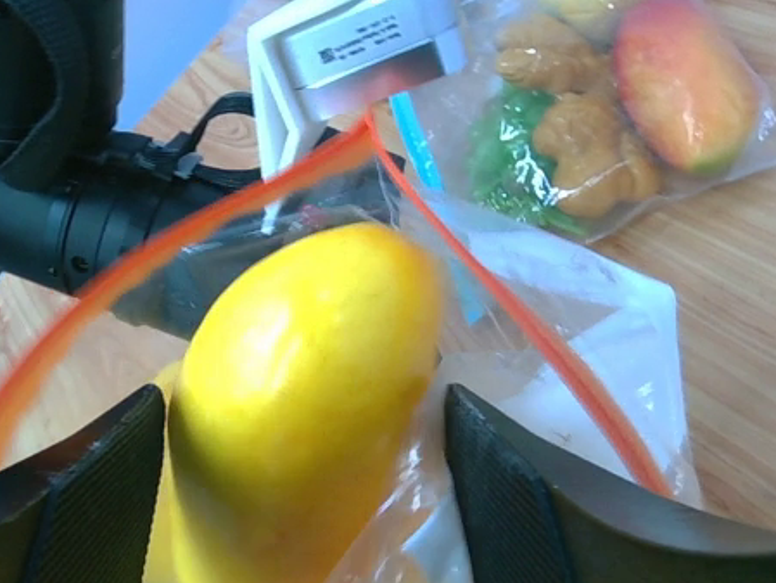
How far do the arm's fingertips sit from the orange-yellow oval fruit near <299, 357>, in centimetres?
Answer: 2.7 centimetres
